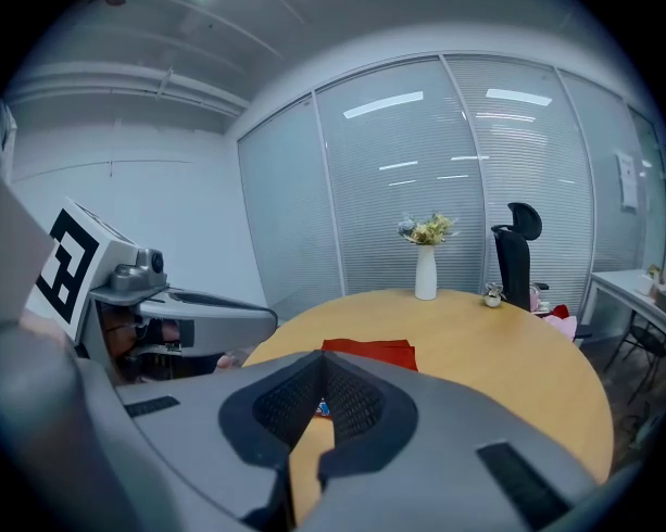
**Depth of the spot at pixel (x=396, y=292) from the viewer? Round it. Say it as you would aloud.**
seventy-eight centimetres

**Need depth of the spot at pixel (x=431, y=364) from the camera. Round it. Say it as you would aloud.**
thirty-three centimetres

**At what distance from the camera does the spot at pixel (x=179, y=269) appear? Round it. Say it as you would aloud.**
one hundred sixteen centimetres

**Not the pixel distance, the real one: how far is the spot at pixel (x=431, y=364) from the spot at pixel (x=327, y=166)? Round it. Say it as you would aloud.**
one hundred thirty-nine centimetres

**Depth estimate for the spot at pixel (x=200, y=263), please. Round it. Say it as you would aloud.**
one hundred thirty-two centimetres

